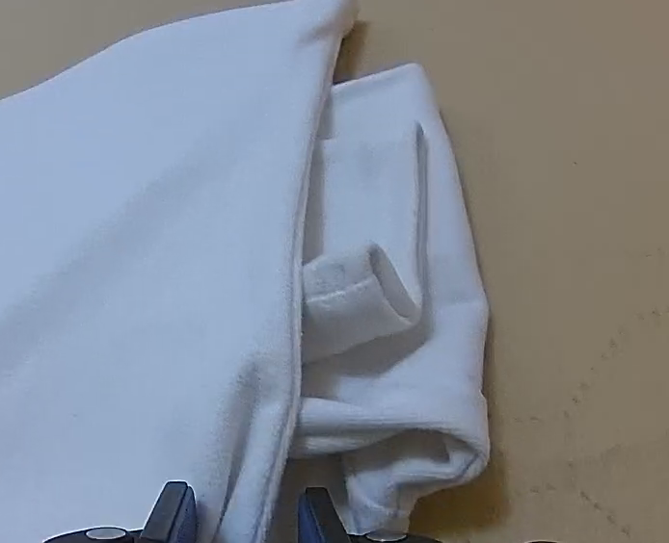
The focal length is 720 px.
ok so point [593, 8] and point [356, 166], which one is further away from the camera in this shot point [593, 8]
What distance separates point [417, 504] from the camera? 165 millimeters
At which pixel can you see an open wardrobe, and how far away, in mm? I don't see any open wardrobe in this image.
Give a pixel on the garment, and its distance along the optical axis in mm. [24, 304], 189 millimeters
